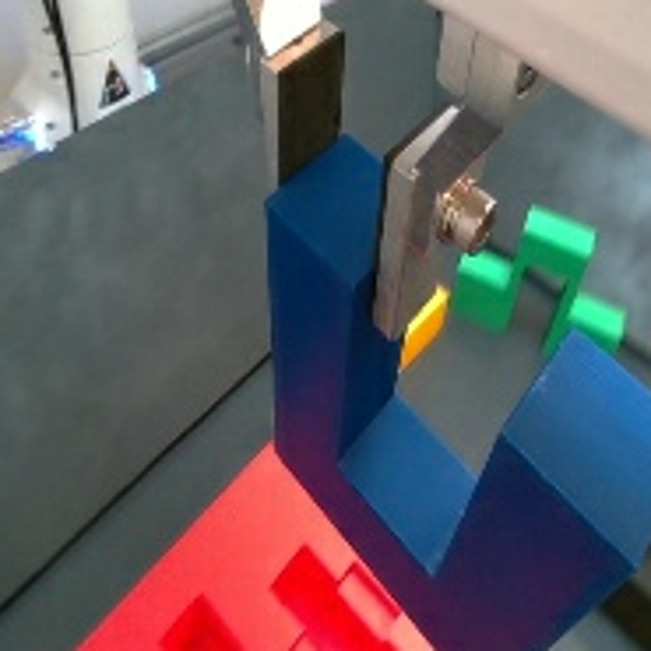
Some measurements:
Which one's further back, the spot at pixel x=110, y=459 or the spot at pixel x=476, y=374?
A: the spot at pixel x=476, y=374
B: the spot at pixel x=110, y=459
A
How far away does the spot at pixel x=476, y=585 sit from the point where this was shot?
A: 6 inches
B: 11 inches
A
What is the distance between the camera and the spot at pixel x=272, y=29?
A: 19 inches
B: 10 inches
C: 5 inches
C
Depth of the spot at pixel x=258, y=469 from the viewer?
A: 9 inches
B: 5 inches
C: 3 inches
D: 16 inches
D
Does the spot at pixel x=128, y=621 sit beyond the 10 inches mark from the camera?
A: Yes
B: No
A
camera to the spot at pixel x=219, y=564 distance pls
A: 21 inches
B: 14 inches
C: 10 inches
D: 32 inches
B
